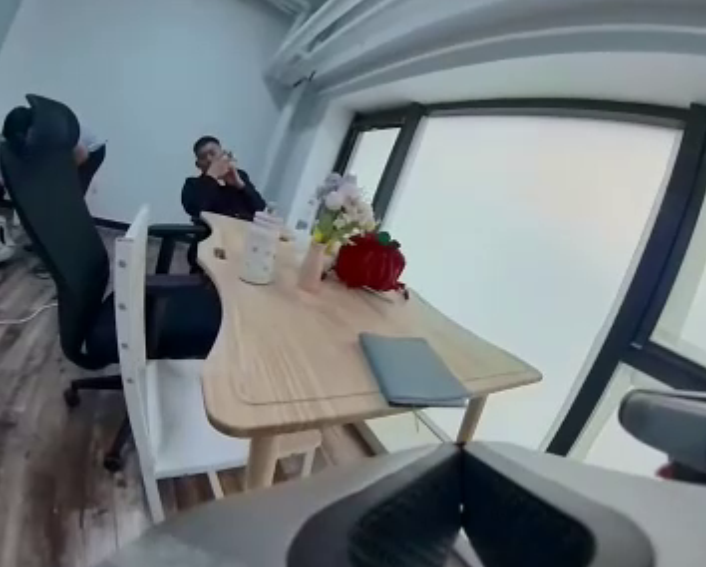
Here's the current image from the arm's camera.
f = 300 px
which one is more distant pixel (220, 202) or pixel (188, 426)
Answer: Pixel (220, 202).
Would you say pixel (405, 306) lies more than 1600 millimetres from where the camera is? Answer yes or no.
Answer: No.
How far away does pixel (597, 356) sit from the point where this was shot?
Answer: Around 722 millimetres.
which one is more distant pixel (699, 216) or pixel (515, 418)
Answer: Pixel (515, 418).
